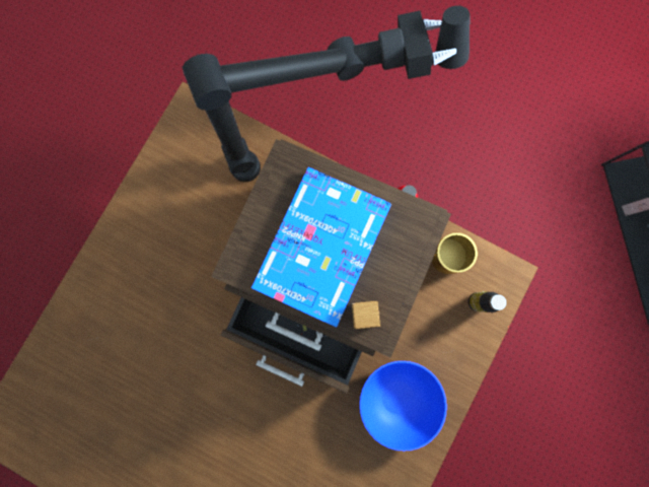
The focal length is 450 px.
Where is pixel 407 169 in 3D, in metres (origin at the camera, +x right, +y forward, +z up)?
(0.326, 1.796, 0.290)

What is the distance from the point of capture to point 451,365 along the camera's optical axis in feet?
3.462

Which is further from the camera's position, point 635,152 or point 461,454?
point 635,152

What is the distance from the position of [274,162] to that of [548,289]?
136.6 centimetres

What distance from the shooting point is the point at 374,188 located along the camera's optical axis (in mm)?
786

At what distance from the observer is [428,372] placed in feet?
3.246

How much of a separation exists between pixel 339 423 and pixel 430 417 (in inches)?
8.11

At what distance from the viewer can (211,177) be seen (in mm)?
1117

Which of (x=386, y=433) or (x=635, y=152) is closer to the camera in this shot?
(x=386, y=433)

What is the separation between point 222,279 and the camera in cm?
77.1

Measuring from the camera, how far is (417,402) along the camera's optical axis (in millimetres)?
1041

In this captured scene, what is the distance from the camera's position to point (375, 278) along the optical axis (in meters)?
0.768

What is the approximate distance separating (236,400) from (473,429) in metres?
1.028

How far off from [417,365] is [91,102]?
5.444 ft

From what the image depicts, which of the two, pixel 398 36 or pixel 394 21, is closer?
pixel 398 36

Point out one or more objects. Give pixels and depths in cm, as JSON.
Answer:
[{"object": "mug", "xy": [454, 254], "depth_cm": 108.2}, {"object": "book", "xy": [321, 247], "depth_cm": 75.7}, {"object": "bowl", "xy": [403, 406], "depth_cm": 104.2}, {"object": "cup", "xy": [454, 37], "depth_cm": 84.3}]

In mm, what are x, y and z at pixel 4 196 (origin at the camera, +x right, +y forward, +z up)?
(-1271, 1806, 187)

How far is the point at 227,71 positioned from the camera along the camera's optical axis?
27.33 inches
